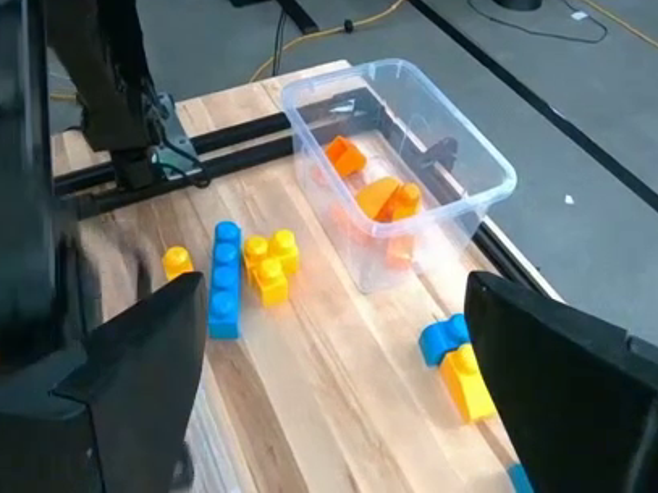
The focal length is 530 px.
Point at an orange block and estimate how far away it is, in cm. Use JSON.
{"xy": [345, 155], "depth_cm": 73.5}
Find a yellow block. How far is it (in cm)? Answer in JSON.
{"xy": [461, 372], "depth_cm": 52.8}
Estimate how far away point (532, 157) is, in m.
2.124
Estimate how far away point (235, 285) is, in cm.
58.2
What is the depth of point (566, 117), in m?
2.299
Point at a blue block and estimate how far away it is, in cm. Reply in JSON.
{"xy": [223, 306], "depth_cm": 56.1}
